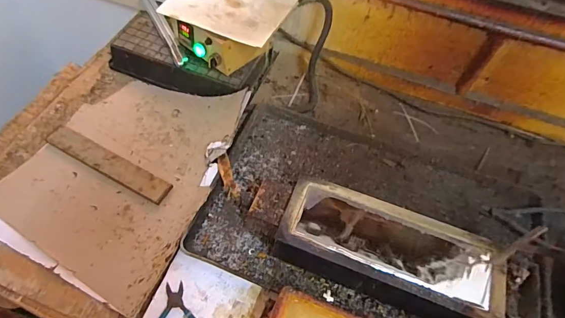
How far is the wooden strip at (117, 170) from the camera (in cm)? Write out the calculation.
Opposite edges: (52, 133), (166, 196)
Actual size: about 26.9 cm
Size in pixels = sqrt((166 - 52)^2 + (196 - 133)^2) = 130 px
Focal length: about 360 px
Depth = focal length * actual size / size in pixels = 360 * 26.9 / 130 = 74.5 cm
